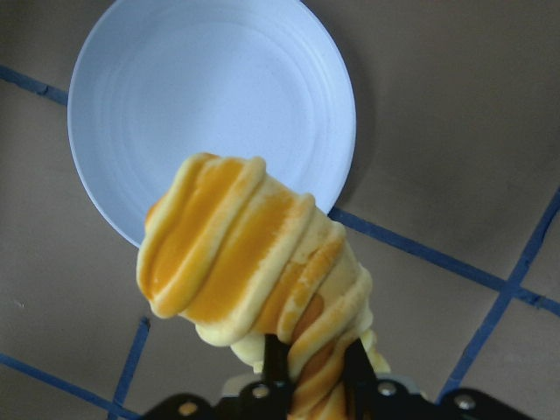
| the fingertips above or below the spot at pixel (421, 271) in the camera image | Below. |
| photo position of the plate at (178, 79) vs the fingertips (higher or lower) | Higher. |
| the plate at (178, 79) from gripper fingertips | 219 mm. |
